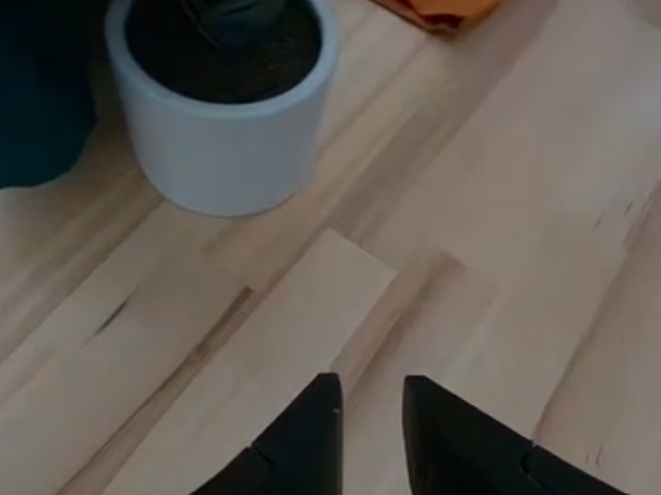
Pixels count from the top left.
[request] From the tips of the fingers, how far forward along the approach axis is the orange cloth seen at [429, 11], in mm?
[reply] 293
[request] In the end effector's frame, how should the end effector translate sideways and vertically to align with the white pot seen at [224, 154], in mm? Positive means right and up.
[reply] -51, 35
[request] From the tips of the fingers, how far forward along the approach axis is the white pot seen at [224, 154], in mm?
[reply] 147
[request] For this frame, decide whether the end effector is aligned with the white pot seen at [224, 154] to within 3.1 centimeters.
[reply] No
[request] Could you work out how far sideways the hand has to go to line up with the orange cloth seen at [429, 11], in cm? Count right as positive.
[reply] 5.5
